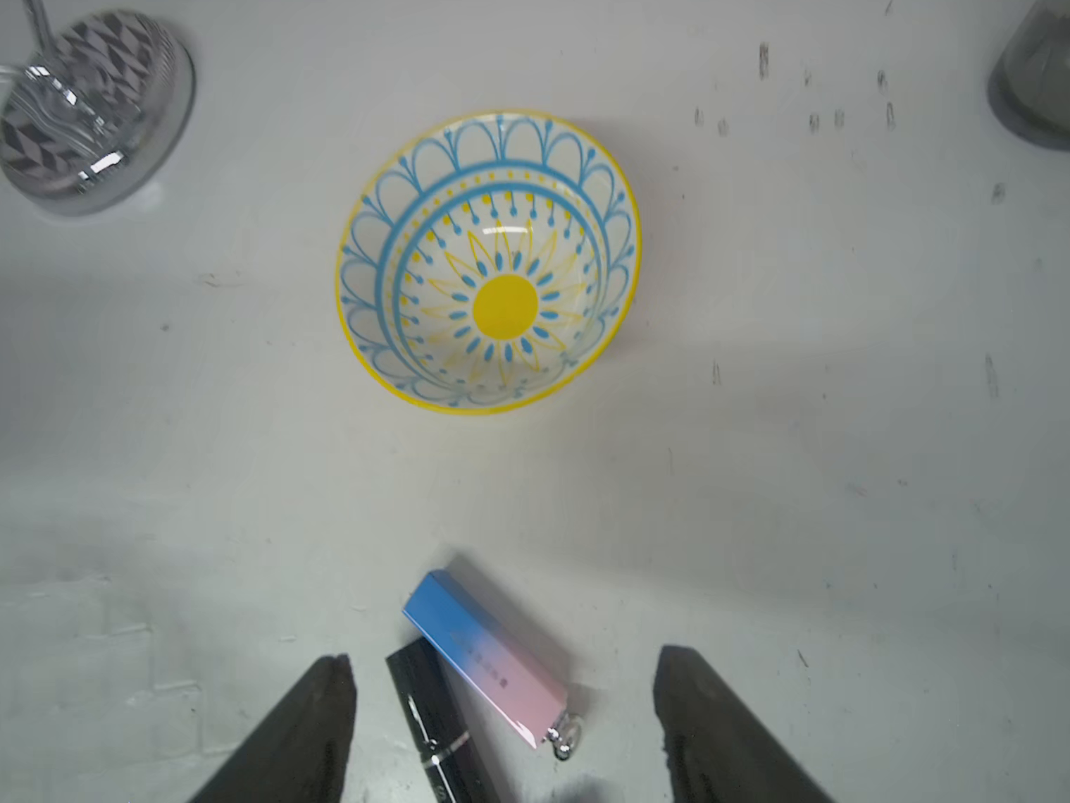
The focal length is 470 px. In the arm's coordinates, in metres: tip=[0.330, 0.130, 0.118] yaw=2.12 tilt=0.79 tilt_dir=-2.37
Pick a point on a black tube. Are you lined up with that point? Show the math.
Black tube: at (425, 718)
Where the gripper would land, going straight down: (544, 615)
Gap right in the picture ≈ -0.047 m
Gap up in the picture ≈ -0.035 m
Picture right, in the arm's axes = (cos(yaw), sin(yaw)) = (cos(2.12), sin(2.12)) = (-0.522, 0.853)
Picture up, in the arm's axes = (-sin(yaw), cos(yaw)) = (-0.853, -0.522)
Move = gap right · picture right + gap up · picture up = -0.047 · (-0.522, 0.853) + (-0.035) · (-0.853, -0.522) = (0.054, -0.022) m
Target = tip + move = (0.330, 0.130) + (0.054, -0.022) = (0.384, 0.108) m
Distance to move = √(0.054² + (-0.022)²) = 0.058 m
Lined up (within 0.02 m)? 0.058 ≥ 0.02, so no
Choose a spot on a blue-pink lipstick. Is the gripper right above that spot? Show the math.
Blue-pink lipstick: at (484, 659)
Where the gripper would land, going straight down: (544, 615)
Gap right in the picture ≈ -0.023 m
Gap up in the picture ≈ -0.014 m
Picture right, in the arm's axes = (cos(yaw), sin(yaw)) = (cos(2.12), sin(2.12)) = (-0.522, 0.853)
Picture up, in the arm's axes = (-sin(yaw), cos(yaw)) = (-0.853, -0.522)
Move = gap right · picture right + gap up · picture up = -0.023 · (-0.522, 0.853) + (-0.014) · (-0.853, -0.522) = (0.024, -0.012) m
Target = tip + move = (0.330, 0.130) + (0.024, -0.012) = (0.354, 0.118) m
Distance to move = √(0.024² + (-0.012)²) = 0.027 m
Lined up (within 0.02 m)? 0.027 ≥ 0.02, so no
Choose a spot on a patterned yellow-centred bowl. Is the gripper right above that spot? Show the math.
Patterned yellow-centred bowl: at (492, 260)
Where the gripper would land, going straight down: (544, 615)
Gap right in the picture ≈ -0.018 m
Gap up in the picture ≈ 0.145 m
Picture right, in the arm's axes = (cos(yaw), sin(yaw)) = (cos(2.12), sin(2.12)) = (-0.522, 0.853)
Picture up, in the arm's axes = (-sin(yaw), cos(yaw)) = (-0.853, -0.522)
Move = gap right · picture right + gap up · picture up = -0.018 · (-0.522, 0.853) + 0.145 · (-0.853, -0.522) = (-0.114, -0.091) m
Target = tip + move = (0.330, 0.130) + (-0.114, -0.091) = (0.216, 0.039) m
Distance to move = √((-0.114)² + (-0.091)²) = 0.146 m
Lined up (within 0.02 m)? 0.146 ≥ 0.02, so no
